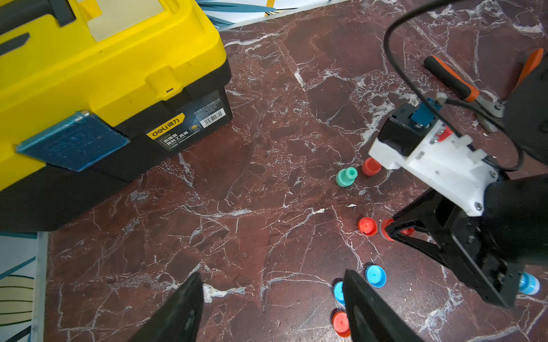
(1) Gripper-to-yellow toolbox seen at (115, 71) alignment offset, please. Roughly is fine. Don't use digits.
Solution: left one hundred forty-six millimetres, up eighty-four millimetres
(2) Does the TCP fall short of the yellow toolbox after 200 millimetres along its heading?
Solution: no
